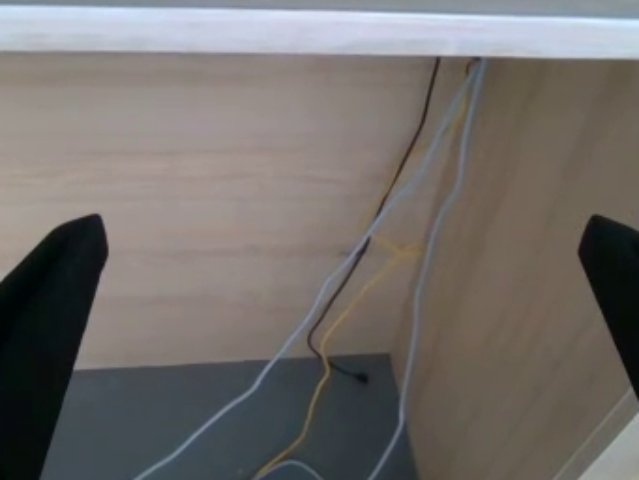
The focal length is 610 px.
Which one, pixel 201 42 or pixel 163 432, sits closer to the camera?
pixel 201 42

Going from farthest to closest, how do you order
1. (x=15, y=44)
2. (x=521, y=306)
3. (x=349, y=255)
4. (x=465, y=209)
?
(x=349, y=255)
(x=465, y=209)
(x=521, y=306)
(x=15, y=44)

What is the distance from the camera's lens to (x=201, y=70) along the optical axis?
80.6cm

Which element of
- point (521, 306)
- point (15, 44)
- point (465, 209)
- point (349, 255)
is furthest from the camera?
point (349, 255)

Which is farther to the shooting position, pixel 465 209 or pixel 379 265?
pixel 379 265

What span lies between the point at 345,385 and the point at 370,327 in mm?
131

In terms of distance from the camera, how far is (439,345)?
1029mm

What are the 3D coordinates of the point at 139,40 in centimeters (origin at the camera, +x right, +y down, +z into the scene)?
(-6.4, -7.0, 21.6)

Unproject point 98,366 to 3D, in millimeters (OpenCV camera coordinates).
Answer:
(-452, 262, 1222)

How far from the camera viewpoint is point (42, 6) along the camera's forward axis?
20.6 cm

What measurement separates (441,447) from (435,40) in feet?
3.060

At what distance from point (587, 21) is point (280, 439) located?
1.056 m

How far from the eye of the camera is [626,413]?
0.588m

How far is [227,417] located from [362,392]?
0.276 metres

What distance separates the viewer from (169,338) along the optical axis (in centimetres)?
118.6

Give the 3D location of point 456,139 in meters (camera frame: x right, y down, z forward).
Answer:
(0.196, -0.141, 0.900)

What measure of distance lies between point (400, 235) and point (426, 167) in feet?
0.500

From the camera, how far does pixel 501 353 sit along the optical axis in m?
0.821

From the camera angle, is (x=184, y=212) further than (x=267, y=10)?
Yes

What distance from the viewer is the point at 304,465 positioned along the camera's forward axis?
3.741ft

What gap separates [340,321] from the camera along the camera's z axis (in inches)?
47.77

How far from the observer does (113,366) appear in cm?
123.2

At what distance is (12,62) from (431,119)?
0.561 m
